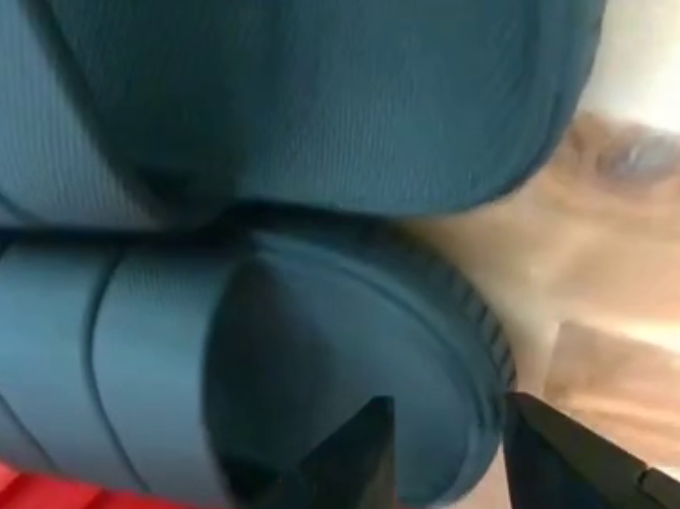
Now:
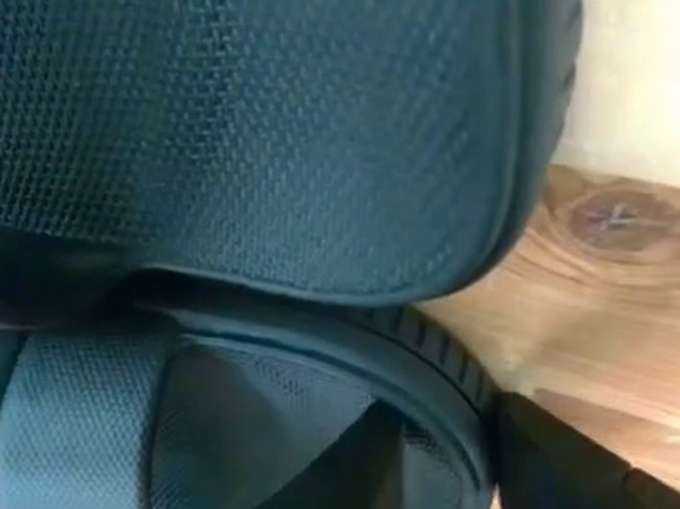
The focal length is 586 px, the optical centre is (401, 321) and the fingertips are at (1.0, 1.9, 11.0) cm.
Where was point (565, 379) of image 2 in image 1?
[581, 303]
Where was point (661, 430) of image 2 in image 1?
[661, 353]
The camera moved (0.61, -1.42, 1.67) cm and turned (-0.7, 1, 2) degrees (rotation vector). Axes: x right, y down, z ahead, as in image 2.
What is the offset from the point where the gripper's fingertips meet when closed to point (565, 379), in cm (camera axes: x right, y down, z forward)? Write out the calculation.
Match in image 1: (581, 303)
Lens distortion: small
Corrected for the turn = (581, 303) rotated by (0.7, -1, -2) degrees = (569, 290)
Parallax in y = 290 - 379 = -89 px
Pixels from centre = 290 - 321 = -31 px
Depth = (focal length × move down - pixels from centre × move ahead) / parallax = (586 × (-1.42) - (-31) × 1.67) / (-89) = (-832.12 - (-51.77)) / (-89) = -780.35 / (-89) = 8.8 cm
Right of the camera = (x - centre x) × depth / focal length = (565 - 401) × 8.8 / 586 = 2.5 cm
Down from the camera = (y - centre y) × depth / focal length = (379 - 321) × 8.8 / 586 = 0.9 cm
From the fingertips = (right, down, depth) - fingertips = (2.5, 0.9, 8.8) - (1.0, 1.9, 11.0) = (1.5, -1.0, -2.2) cm
Would the fingertips close on that exact spot? maybe
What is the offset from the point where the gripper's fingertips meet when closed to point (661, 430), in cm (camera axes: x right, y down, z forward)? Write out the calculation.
Match in image 1: (661, 353)
Lens distortion: small
Corrected for the turn = (661, 353) rotated by (0.7, -1, -2) degrees = (650, 337)
Parallax in y = 337 - 430 = -93 px
Pixels from centre = 337 - 321 = 16 px
Depth = (focal length × move down - pixels from centre × move ahead) / parallax = (586 × (-1.42) - 16 × 1.67) / (-93) = (-832.12 - 26.72) / (-93) = -858.84 / (-93) = 9.2 cm
Right of the camera = (x - centre x) × depth / focal length = (661 - 401) × 9.2 / 586 = 4.1 cm
Down from the camera = (y - centre y) × depth / focal length = (430 - 321) × 9.2 / 586 = 1.7 cm
From the fingertips = (right, down, depth) - fingertips = (4.1, 1.7, 9.2) - (1.0, 1.9, 11.0) = (3.1, -0.2, -1.8) cm
Would the fingertips close on that exact spot? maybe
